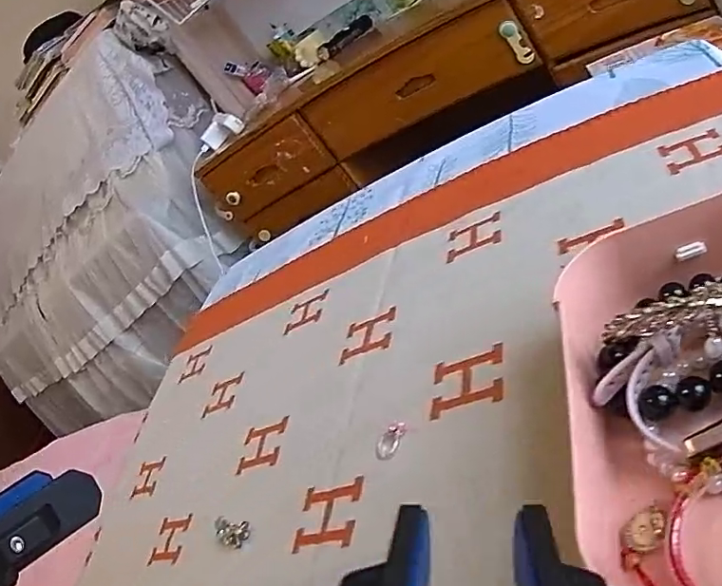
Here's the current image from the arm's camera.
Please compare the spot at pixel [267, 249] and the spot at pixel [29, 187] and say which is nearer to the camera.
The spot at pixel [267, 249]
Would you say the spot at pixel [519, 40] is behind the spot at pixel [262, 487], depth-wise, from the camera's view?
Yes
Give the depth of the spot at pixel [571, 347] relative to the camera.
22.7cm
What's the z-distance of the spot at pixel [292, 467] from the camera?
36.9cm
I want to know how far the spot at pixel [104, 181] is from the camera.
149.1cm
